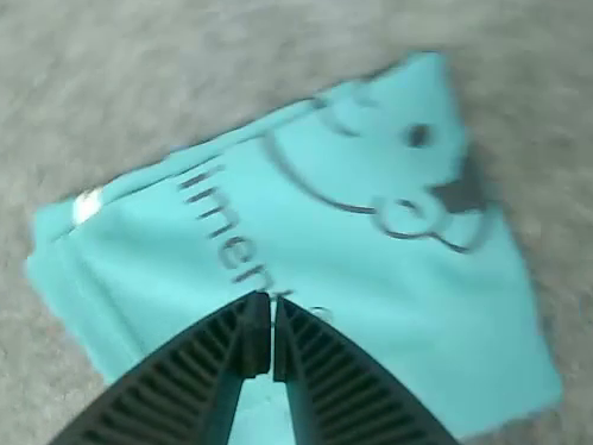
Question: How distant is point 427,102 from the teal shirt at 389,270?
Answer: 7.0 cm

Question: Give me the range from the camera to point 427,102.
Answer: 21.2 cm

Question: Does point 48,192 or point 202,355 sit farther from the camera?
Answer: point 48,192

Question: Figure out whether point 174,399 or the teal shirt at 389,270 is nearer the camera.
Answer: point 174,399

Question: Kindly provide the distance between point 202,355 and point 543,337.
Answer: 17.3 cm

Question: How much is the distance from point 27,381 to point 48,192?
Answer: 8.3 cm

